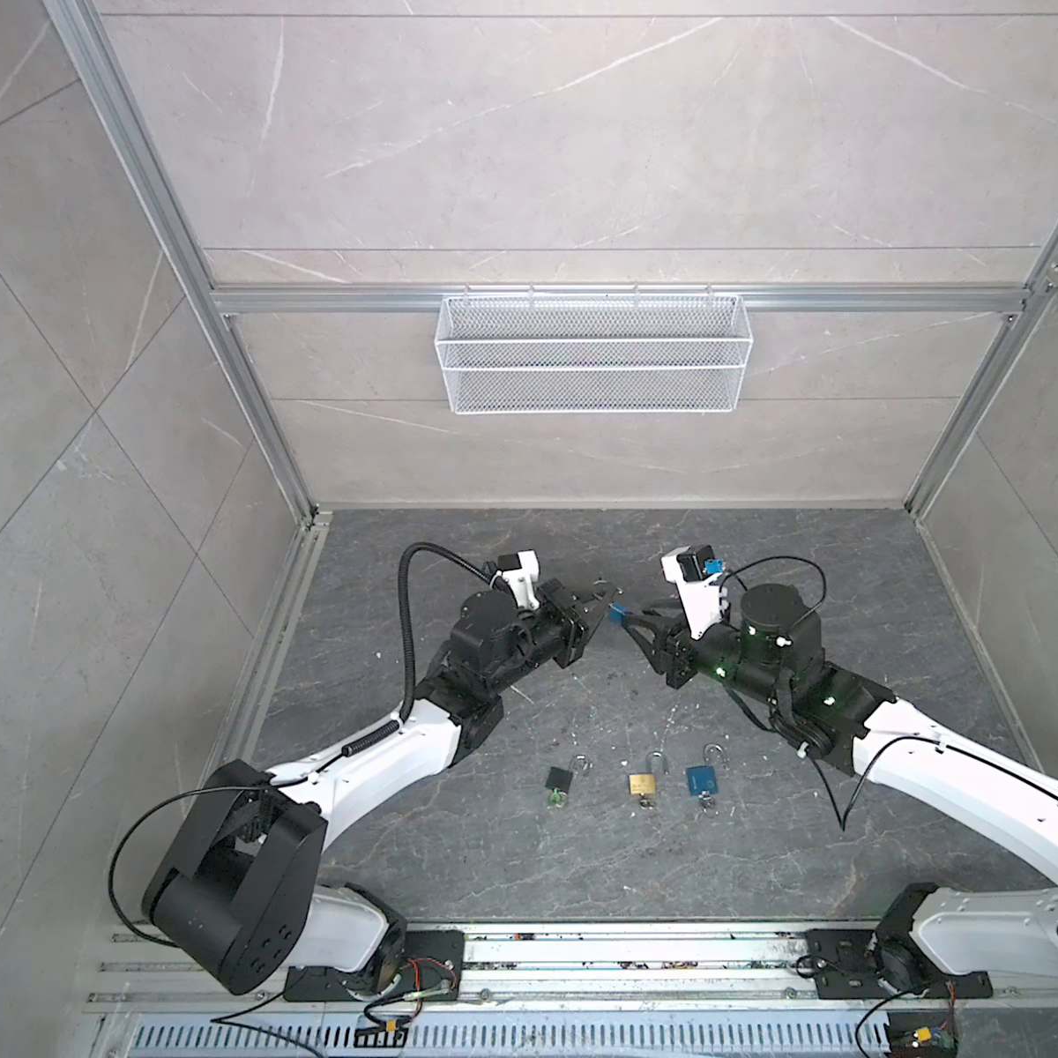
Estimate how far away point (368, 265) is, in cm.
91.1
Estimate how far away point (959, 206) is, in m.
0.863
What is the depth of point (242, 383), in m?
1.016
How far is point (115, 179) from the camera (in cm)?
78.0
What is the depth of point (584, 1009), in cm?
72.4
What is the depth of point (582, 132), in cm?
78.4
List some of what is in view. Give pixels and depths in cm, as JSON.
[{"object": "teal blue padlock", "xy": [702, 778], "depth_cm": 88.7}, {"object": "white wire mesh basket", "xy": [488, 366], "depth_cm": 95.6}, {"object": "white slotted cable duct", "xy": [144, 1035], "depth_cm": 71.1}, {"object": "black padlock", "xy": [558, 780], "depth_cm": 88.3}, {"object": "brass padlock", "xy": [644, 782], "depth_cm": 89.6}]
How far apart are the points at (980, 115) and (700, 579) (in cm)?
67.4
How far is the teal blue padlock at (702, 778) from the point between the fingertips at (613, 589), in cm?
30.8
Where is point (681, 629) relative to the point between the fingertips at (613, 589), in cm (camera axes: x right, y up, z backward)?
6.7, -3.8, 10.9
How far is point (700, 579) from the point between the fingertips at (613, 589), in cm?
16.8
